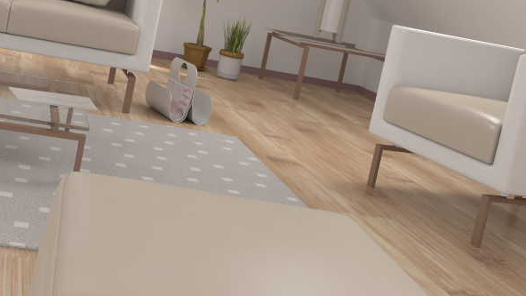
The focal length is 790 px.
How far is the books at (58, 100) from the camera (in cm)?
260.0
